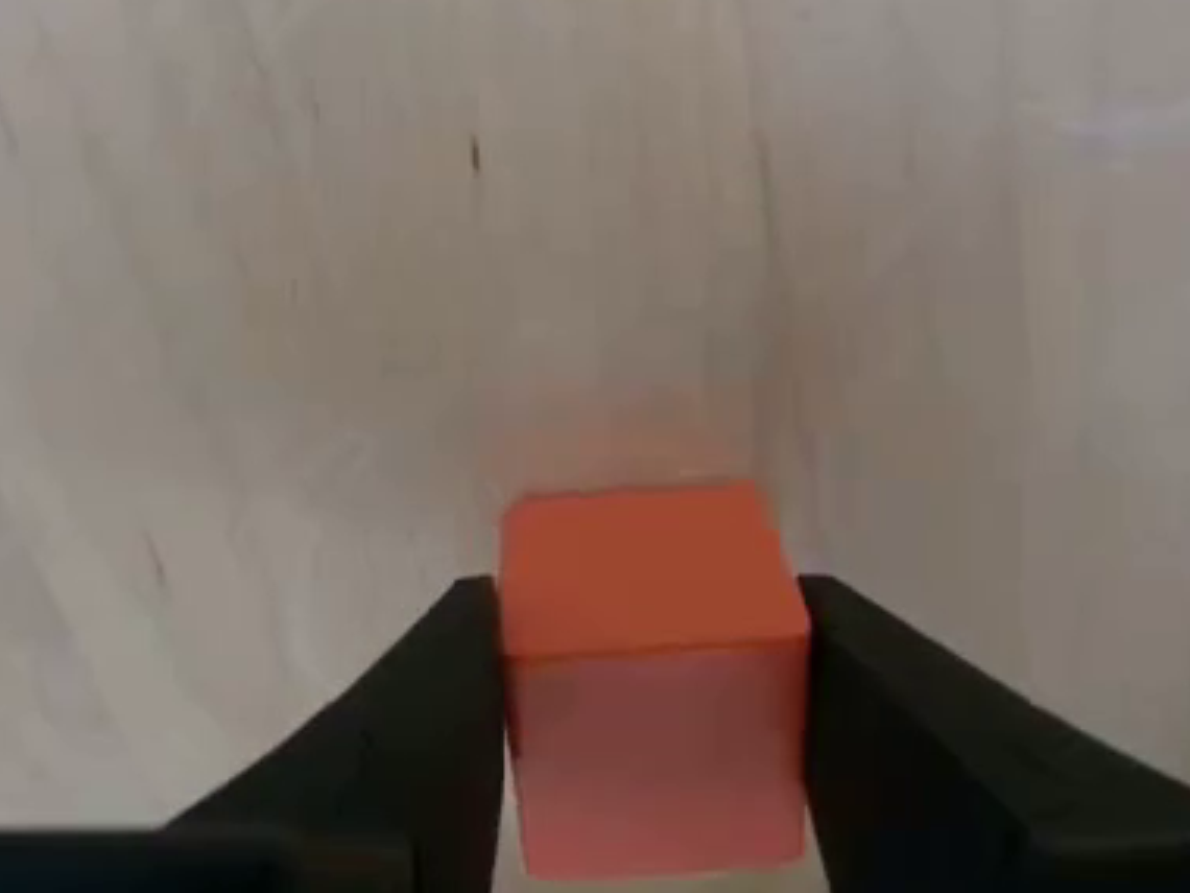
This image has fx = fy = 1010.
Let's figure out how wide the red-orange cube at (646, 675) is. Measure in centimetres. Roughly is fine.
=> 3 cm
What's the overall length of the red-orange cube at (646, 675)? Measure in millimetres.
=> 39 mm
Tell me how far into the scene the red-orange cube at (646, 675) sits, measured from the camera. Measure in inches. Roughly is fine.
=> 3 in
